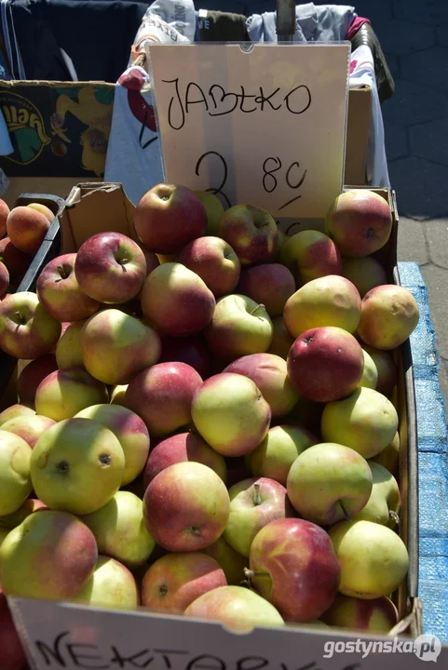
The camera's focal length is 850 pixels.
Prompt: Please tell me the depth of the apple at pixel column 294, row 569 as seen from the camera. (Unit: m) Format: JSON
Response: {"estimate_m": 0.630}

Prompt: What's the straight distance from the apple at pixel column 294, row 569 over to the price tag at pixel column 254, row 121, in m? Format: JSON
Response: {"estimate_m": 0.480}

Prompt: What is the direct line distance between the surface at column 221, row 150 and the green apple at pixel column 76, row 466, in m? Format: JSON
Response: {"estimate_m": 0.416}

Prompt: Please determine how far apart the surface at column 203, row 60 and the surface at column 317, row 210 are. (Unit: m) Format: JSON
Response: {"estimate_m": 0.207}

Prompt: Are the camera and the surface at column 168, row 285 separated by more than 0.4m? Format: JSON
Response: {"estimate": true}

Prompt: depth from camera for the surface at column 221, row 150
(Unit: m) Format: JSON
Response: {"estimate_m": 0.922}

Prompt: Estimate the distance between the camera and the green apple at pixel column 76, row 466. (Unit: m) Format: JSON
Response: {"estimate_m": 0.657}

